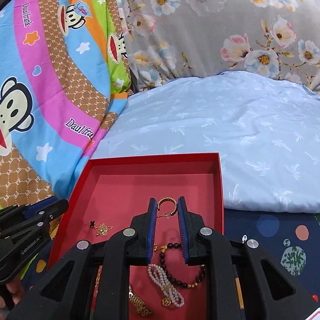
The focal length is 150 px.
The direct distance between point [144, 225] and the bedspread at [289, 233] works out to 23.6 centimeters.
The range from the camera to the bedspread at [289, 233] is 15.2 centimeters.
When point [139, 269] and point [144, 225] are compared by camera distance, the farther is point [139, 269].
Along the camera's viewing axis, point [37, 166] is 31.3 centimeters out.
In this image, the depth of point [245, 202] is roughly 19.9 centimeters.
When point [133, 290] and point [138, 189] are compared by distance to the camera, the closer is point [133, 290].
